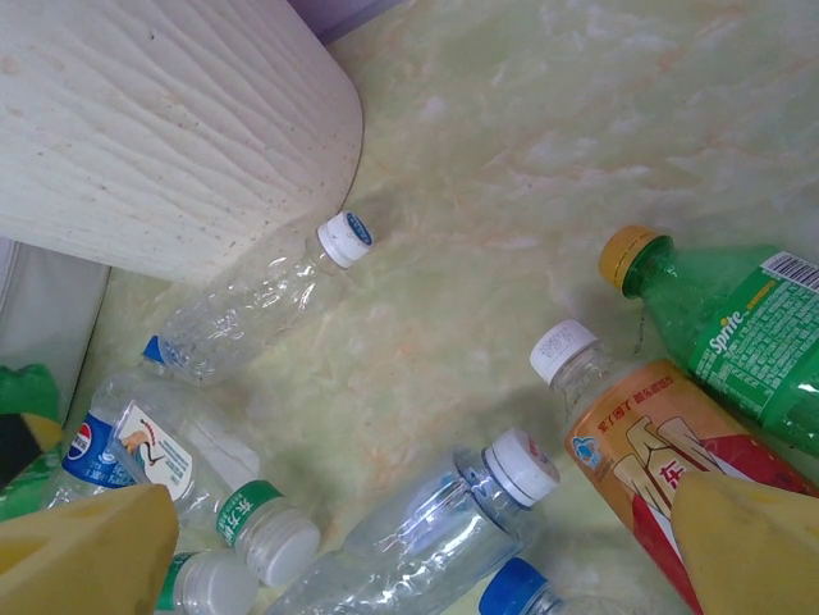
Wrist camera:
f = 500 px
If this picture were rotated 180 degrees, would the white cap seen at (518, 461) end up to the left or right of the green Sprite bottle seen at (735, 310)?
Answer: right
Measuring the gap starting at the green Sprite bottle seen at (735, 310) and ending at the gripper, which direction would the ruler point, from the camera's view, right or left?
Answer: left
Which direction, right or left, do you sweep the white cap seen at (518, 461) to get it farther from the gripper, as the camera sees it?
Answer: right
